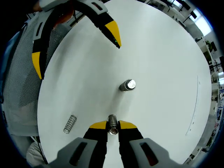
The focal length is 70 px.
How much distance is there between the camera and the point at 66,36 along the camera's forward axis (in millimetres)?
161

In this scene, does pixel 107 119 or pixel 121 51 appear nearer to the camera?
pixel 107 119

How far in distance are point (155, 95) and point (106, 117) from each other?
121 mm

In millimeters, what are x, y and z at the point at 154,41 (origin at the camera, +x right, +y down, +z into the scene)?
(126, -139, 173)

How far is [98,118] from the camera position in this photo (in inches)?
5.69

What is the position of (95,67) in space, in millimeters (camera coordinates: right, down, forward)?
(-40, -42, 155)

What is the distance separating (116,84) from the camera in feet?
0.503

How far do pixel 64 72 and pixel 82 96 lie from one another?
7.7 centimetres

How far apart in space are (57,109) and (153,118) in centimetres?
23.9

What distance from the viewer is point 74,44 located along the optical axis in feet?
0.521

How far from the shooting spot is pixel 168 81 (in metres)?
0.161

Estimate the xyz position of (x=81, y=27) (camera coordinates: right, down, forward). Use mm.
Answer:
(-103, -193, 166)

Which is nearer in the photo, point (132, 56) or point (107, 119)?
point (107, 119)

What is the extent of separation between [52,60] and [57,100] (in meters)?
0.116

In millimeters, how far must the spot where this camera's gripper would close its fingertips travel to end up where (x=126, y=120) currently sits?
34

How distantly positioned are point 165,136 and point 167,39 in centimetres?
33.8

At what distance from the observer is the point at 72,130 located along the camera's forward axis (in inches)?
5.41

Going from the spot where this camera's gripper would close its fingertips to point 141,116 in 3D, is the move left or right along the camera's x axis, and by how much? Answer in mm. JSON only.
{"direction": "right", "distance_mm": 59}

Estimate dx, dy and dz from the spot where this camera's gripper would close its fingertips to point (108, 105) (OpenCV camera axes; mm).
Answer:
(-14, -24, 23)

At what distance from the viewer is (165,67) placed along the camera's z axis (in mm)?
165

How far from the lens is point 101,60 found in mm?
157

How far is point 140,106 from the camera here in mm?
151

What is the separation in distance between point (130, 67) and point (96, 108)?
0.384ft

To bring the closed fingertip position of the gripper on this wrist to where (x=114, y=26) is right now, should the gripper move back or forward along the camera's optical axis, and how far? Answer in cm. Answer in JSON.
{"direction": "back", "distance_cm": 3.6}
